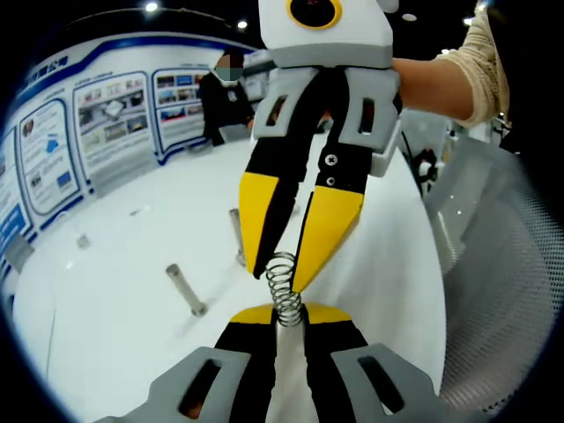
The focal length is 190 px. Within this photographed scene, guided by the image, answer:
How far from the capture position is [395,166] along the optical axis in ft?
1.575

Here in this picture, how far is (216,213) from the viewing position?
31.6 centimetres

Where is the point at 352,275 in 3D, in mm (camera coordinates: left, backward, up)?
(-69, -175, -61)

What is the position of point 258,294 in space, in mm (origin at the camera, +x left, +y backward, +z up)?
(25, -166, -76)

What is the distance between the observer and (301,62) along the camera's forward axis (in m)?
0.087

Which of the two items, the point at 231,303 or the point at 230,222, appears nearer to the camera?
the point at 231,303

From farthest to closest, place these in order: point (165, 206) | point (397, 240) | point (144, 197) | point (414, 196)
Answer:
point (144, 197) → point (165, 206) → point (414, 196) → point (397, 240)

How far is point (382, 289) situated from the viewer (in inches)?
6.02

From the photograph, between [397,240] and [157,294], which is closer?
[157,294]

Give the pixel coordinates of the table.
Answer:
[115, 300]

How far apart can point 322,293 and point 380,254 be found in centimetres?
8.8

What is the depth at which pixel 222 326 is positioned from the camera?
13.5cm

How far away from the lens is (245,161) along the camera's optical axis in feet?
2.132

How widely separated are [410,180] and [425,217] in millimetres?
186

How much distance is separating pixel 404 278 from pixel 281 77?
20.8cm

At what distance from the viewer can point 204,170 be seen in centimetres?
61.6

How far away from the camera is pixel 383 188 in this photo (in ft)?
1.151

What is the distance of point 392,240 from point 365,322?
12.5cm
